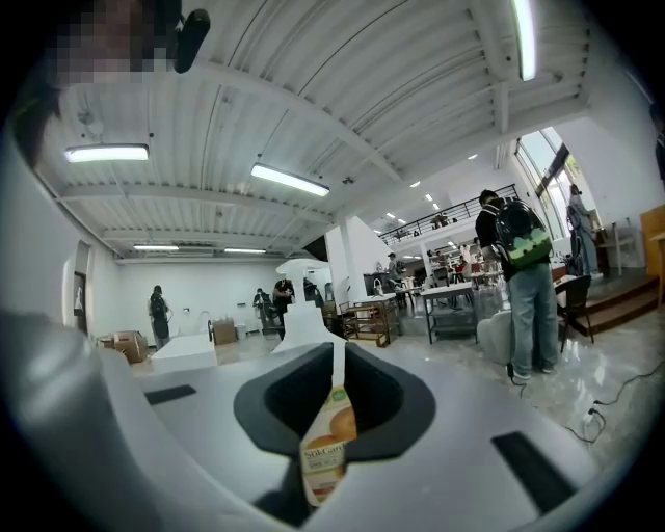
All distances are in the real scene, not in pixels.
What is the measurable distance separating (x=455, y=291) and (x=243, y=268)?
5.50 m

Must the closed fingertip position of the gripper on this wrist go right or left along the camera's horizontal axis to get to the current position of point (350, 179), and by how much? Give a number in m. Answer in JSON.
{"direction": "right", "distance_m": 0.214}

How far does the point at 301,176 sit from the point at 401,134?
64.14 inches

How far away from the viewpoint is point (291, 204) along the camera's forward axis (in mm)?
3126

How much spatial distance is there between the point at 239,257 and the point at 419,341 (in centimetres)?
525.6

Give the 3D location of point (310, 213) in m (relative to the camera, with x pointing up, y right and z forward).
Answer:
(1.226, -0.603, 3.436)

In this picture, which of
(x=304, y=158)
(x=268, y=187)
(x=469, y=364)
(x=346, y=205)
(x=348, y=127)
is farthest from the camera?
(x=346, y=205)

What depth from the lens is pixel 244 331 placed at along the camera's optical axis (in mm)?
4322

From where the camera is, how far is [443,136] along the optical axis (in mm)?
1689

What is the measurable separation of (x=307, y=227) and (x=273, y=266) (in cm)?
197.0

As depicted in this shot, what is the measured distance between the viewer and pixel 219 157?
60.65 inches

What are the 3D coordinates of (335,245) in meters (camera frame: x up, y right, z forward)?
(0.602, -0.043, 4.344)

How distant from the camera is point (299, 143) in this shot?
1725 mm

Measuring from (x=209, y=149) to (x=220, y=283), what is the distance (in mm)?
3994

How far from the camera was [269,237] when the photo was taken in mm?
4458

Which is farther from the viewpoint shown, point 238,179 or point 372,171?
point 372,171

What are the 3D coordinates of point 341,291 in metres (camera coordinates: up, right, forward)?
(-0.628, 0.122, 4.023)

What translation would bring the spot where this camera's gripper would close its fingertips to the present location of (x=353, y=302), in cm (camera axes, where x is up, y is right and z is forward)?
(-64.7, 34.4, 291.5)

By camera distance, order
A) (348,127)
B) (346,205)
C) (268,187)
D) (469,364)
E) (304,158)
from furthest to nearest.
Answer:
(346,205) > (268,187) > (304,158) > (348,127) > (469,364)

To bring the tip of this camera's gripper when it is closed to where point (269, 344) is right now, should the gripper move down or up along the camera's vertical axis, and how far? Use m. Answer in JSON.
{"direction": "down", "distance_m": 1.878}

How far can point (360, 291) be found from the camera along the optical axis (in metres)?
3.27

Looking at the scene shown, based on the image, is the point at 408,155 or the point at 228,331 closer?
the point at 408,155

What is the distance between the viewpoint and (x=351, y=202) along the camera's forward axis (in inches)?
131.72

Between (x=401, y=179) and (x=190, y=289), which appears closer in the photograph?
(x=401, y=179)

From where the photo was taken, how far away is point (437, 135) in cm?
168.1

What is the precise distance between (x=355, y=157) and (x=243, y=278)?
4678mm

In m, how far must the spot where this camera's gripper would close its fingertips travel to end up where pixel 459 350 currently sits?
2.30
